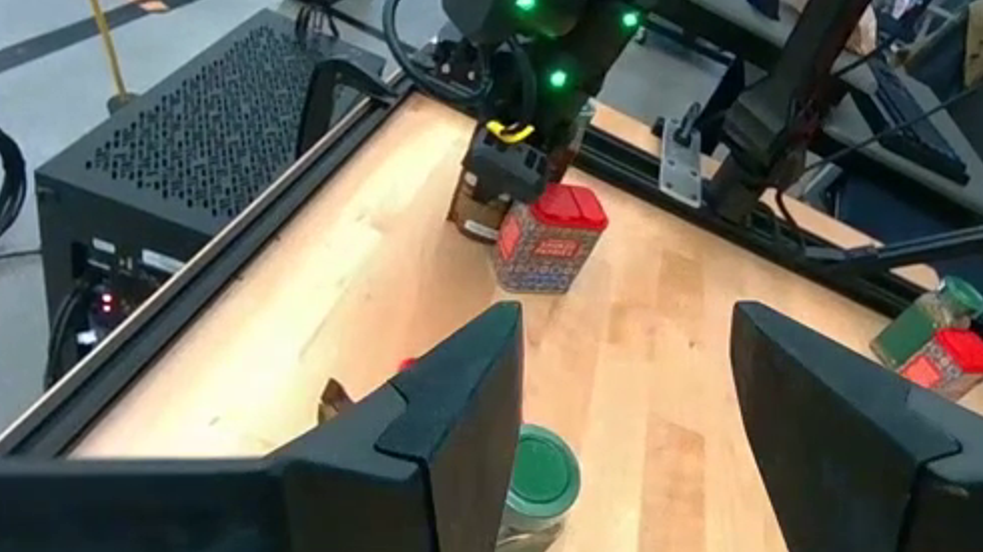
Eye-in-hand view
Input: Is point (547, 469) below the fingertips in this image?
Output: yes
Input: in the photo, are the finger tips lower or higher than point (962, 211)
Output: lower
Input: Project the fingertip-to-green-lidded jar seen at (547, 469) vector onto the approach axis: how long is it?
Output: 13.5 cm
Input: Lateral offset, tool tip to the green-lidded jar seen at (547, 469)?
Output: 2.0 cm left
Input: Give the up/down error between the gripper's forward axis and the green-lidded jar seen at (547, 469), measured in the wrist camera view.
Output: 14.2 cm down
